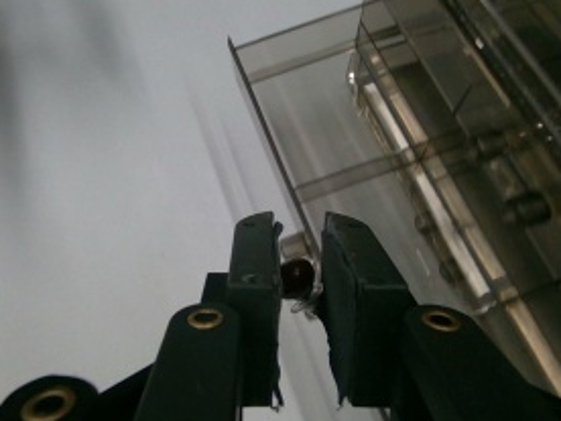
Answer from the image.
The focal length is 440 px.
By my estimate, the point at 271,108 is 0.27 meters from the camera.
The point at 468,330 lies at roughly 0.06 meters from the camera.
The segment joining the point at 194,96 and the point at 468,330 has a length of 0.24 meters.
Of the pair the point at 242,206 and the point at 423,27, the one farther out is the point at 242,206.
